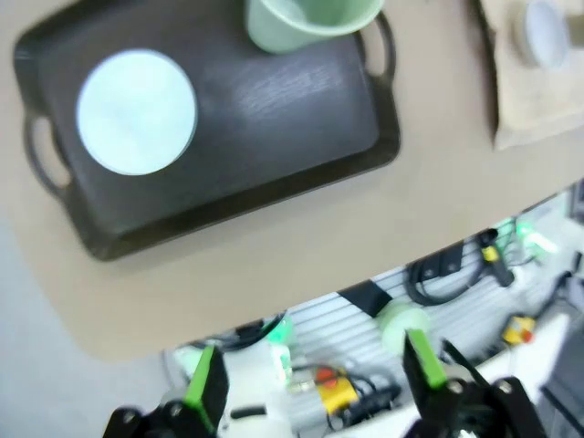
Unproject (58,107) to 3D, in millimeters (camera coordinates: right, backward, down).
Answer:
(-238, -274, -125)

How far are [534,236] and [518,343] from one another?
365mm

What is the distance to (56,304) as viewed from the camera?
34.6cm

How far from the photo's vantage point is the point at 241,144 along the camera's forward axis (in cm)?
34.8

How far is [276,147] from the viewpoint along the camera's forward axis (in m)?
0.36

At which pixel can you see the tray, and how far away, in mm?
(275, 155), 364 mm

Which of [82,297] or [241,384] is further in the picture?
[241,384]

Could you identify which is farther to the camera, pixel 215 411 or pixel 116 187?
pixel 116 187

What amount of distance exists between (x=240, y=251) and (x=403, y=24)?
0.36m

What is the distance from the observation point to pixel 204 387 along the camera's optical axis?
0.10m

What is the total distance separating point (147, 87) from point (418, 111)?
34.0 centimetres

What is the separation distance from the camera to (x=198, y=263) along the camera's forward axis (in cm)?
39.2

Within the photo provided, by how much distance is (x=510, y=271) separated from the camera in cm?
68.2

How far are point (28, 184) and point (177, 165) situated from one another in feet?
0.59

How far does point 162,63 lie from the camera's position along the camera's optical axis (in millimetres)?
246

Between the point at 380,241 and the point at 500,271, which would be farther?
the point at 500,271

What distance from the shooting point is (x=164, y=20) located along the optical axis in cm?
27.5

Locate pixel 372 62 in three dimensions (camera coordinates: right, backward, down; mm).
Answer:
(107, -363, -201)
